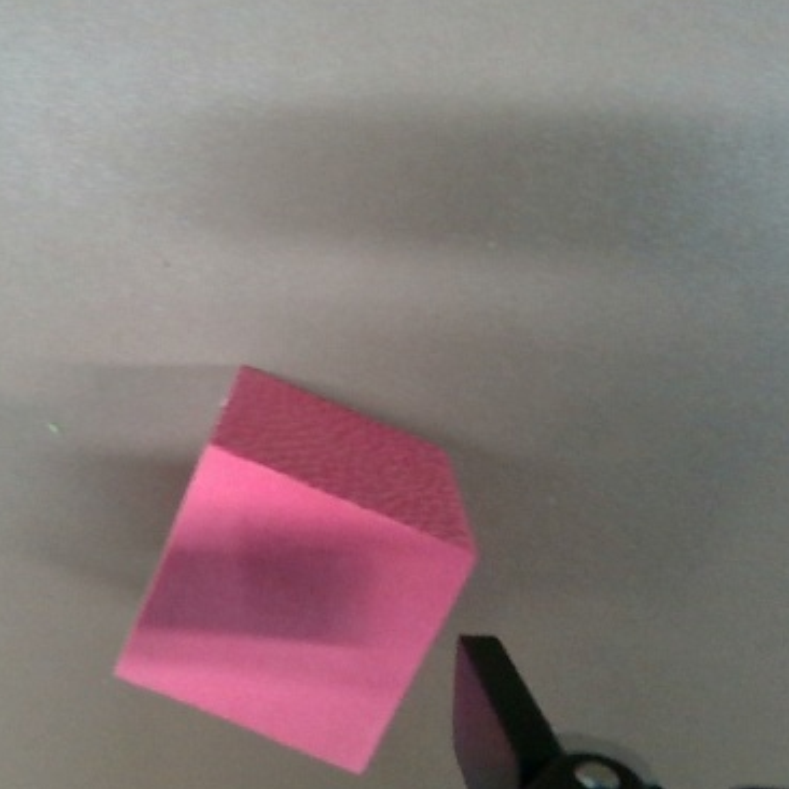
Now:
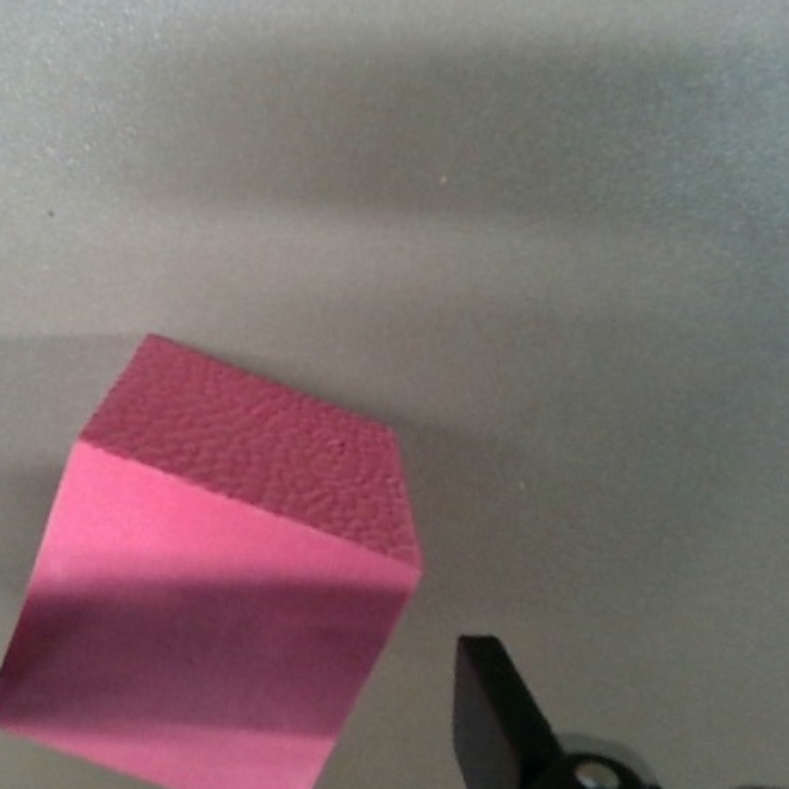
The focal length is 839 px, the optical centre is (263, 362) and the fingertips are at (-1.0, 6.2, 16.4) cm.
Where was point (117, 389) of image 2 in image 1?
[228, 407]
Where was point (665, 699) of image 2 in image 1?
[673, 695]
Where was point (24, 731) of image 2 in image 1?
[148, 680]
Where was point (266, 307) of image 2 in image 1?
[341, 345]
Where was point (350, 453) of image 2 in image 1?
[412, 466]
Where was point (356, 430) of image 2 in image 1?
[415, 448]
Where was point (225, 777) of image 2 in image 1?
[308, 725]
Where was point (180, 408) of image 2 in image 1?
[277, 424]
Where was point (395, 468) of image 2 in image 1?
[449, 480]
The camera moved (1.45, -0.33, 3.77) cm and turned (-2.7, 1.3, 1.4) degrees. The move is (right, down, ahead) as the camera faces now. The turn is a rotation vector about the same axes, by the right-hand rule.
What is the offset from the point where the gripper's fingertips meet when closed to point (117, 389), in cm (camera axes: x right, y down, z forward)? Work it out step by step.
Match in image 1: (228, 407)
Lens distortion: small
With the camera's turn undone = (228, 407) rotated by (2.7, -1.3, -1.4) degrees = (210, 369)
Parallax in x = 210 − 117 = 93 px
Pixels from centre = 210 − 263 = -53 px
Depth = (focal length × move right − pixels from centre × move ahead) / parallax = (839 × 1.45 − (-53) × 3.77) / 93 = (1216.55 − (-199.81)) / 93 = 1416.36 / 93 = 15.2 cm
Right of the camera = (x − centre x) × depth / focal length = (117 − 263) × 15.2 / 839 = -2.6 cm
Down from the camera = (y − centre y) × depth / focal length = (389 − 362) × 15.2 / 839 = 0.5 cm
From the fingertips = (right, down, depth) − fingertips = (-2.6, 0.5, 15.2) − (-1.0, 6.2, 16.4) = (-1.6, -5.7, -1.2) cm
Between the fingers? no
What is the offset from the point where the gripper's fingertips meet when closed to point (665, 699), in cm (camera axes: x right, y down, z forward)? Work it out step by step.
Match in image 1: (673, 695)
Lens distortion: small
With the camera's turn undone = (673, 695) rotated by (2.7, -1.3, -1.4) degrees = (650, 637)
Parallax in y = 637 − 699 = -62 px
Pixels from centre = 637 − 362 = 275 px
Depth = (focal length × move down − pixels from centre × move ahead) / parallax = (839 × (-0.33) − 275 × 3.77) / (-62) = (-276.87 − 1036.75) / (-62) = -1313.62 / (-62) = 21.2 cm
Right of the camera ≈ 10.3 cm
Down from the camera ≈ 8.7 cm
From the fingertips = (right, down, depth) − fingertips = (10.3, 8.7, 21.2) − (-1.0, 6.2, 16.4) = (11.3, 2.5, 4.8) cm
Between the fingers? no
